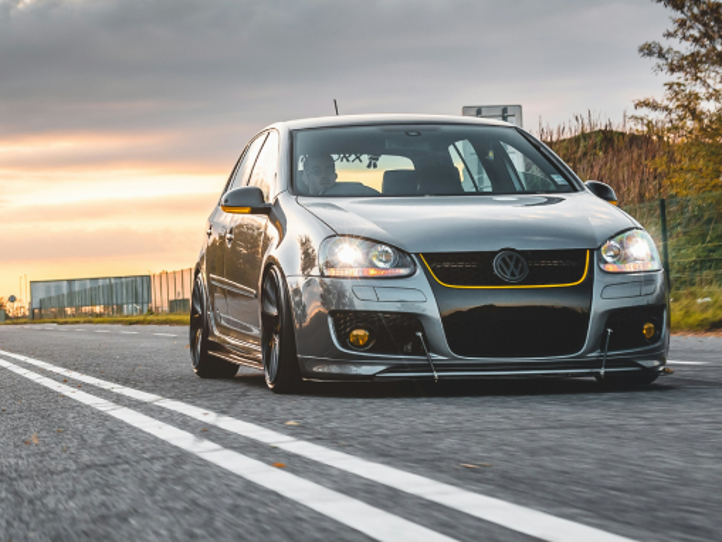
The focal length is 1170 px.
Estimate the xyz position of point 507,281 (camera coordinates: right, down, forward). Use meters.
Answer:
(0.70, 0.05, 5.69)

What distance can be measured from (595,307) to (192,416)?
203cm

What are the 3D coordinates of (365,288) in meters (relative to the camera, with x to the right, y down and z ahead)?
(0.02, 0.09, 5.78)

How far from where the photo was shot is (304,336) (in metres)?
5.99

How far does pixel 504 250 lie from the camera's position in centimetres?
574

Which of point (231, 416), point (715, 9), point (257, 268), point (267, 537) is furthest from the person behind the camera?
point (715, 9)

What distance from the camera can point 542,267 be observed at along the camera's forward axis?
5.75 m

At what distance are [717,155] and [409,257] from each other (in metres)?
15.6

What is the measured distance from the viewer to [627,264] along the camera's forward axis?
19.6ft

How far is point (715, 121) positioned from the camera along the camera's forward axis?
20187 mm

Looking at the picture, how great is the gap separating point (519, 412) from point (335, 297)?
115cm

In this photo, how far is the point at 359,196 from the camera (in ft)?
22.1

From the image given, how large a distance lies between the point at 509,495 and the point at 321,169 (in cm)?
399

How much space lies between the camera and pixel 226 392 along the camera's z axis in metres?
6.83

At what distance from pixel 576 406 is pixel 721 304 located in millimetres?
9399

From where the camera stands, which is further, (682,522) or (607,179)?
(607,179)

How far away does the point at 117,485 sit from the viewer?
3.63 metres

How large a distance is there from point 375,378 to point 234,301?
1768 millimetres

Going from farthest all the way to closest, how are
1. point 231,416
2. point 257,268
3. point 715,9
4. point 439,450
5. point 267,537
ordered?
1. point 715,9
2. point 257,268
3. point 231,416
4. point 439,450
5. point 267,537

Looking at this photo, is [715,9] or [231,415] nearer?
[231,415]

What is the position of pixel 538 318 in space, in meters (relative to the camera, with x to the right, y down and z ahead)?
(0.85, 0.23, 5.69)

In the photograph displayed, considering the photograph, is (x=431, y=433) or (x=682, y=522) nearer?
(x=682, y=522)

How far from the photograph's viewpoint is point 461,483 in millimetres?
3455
